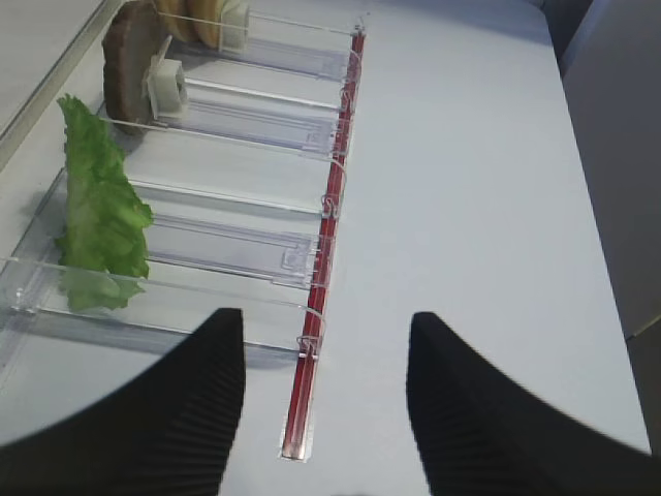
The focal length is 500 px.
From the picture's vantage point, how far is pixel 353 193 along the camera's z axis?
0.414 meters

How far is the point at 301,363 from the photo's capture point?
12.85 inches

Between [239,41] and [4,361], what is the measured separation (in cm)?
34.1

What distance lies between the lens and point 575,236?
1.372ft

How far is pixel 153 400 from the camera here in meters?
0.077

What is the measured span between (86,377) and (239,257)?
12.2 centimetres

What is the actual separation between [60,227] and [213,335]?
314 mm

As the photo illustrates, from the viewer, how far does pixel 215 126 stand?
44.3 cm

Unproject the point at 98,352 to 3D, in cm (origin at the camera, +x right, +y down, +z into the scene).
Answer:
(-14.6, 7.5, 31.6)

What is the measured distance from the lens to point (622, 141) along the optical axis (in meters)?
0.732

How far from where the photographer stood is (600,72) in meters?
0.660

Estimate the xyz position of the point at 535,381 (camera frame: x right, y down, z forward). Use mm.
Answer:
(135, 100, 339)

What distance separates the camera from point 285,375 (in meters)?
0.320

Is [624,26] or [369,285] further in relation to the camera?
[624,26]

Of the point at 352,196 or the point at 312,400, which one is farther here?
the point at 352,196

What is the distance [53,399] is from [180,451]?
0.892 ft

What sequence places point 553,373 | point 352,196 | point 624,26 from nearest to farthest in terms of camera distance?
1. point 553,373
2. point 352,196
3. point 624,26

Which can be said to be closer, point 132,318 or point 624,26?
point 132,318

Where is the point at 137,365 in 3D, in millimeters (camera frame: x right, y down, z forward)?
(-121, 82, 314)

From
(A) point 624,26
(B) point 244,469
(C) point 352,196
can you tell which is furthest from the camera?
(A) point 624,26

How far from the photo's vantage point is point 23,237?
0.356 meters

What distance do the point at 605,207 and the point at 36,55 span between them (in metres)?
0.809

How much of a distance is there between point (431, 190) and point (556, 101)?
0.664ft
